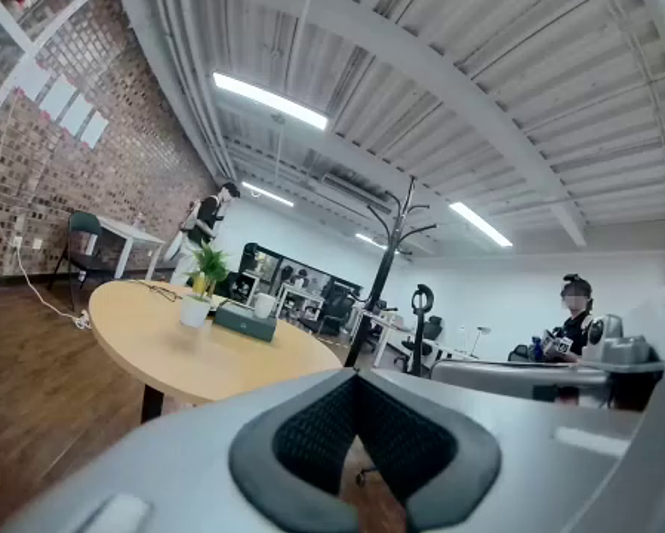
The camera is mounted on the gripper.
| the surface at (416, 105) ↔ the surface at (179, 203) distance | 4.1 m |
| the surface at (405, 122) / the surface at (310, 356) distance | 2.4 m |
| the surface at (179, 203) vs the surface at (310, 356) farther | The surface at (179, 203) |
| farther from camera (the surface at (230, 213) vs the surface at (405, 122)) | The surface at (230, 213) |
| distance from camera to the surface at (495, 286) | 3.4 m |
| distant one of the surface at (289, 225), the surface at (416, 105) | The surface at (289, 225) |
